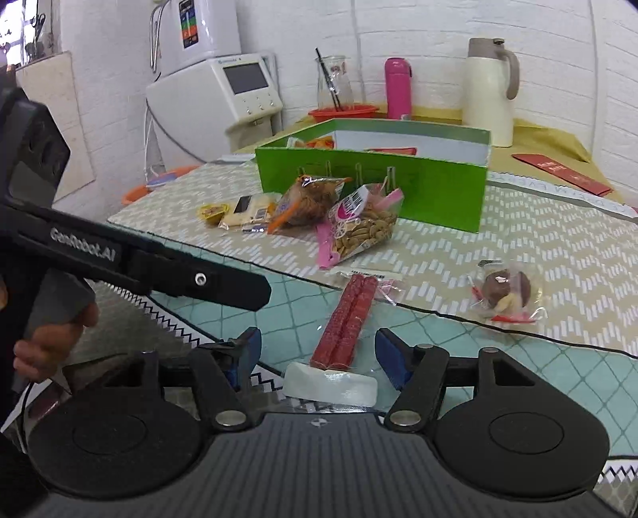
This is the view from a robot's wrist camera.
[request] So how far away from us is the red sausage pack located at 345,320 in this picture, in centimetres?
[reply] 17.7 centimetres
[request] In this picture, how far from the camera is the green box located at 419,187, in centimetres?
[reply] 27.3 centimetres
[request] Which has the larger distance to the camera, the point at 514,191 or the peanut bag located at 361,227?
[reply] the point at 514,191
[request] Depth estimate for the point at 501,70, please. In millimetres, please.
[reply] 462 millimetres
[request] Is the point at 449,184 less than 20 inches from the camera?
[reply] yes
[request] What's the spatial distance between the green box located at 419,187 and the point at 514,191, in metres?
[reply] 0.190 metres
